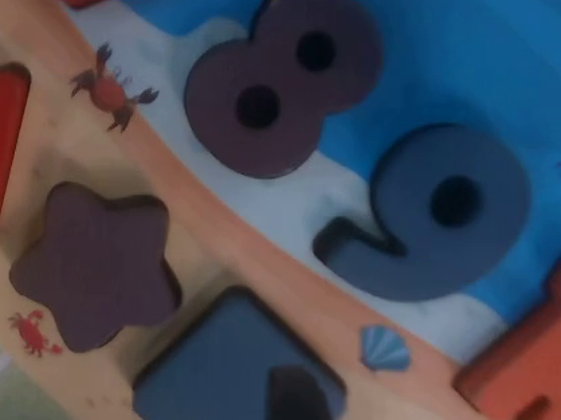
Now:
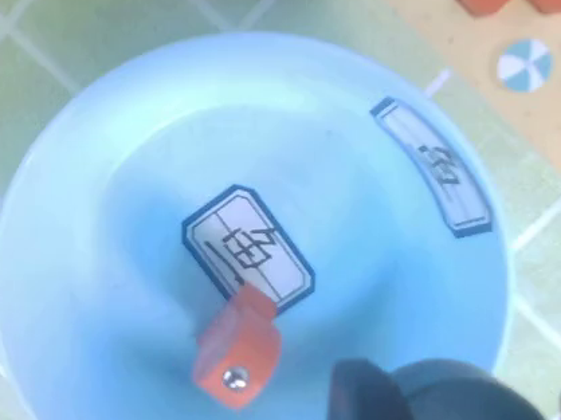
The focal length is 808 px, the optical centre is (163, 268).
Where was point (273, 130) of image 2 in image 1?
out of view
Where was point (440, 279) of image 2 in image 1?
out of view
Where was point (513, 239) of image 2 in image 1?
out of view
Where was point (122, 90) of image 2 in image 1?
out of view
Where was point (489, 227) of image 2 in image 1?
out of view
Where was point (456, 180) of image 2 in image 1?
out of view
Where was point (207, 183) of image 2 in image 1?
out of view
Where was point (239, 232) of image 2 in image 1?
out of view
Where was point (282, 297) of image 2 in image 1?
out of view
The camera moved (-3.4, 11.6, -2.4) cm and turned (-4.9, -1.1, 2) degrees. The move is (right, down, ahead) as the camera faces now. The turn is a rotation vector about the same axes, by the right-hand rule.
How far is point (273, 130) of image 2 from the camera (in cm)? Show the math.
In image 1: out of view, so can't triangulate
Depth ≈ 22.6 cm
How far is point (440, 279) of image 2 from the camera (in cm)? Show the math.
In image 1: out of view, so can't triangulate
Depth ≈ 21.4 cm
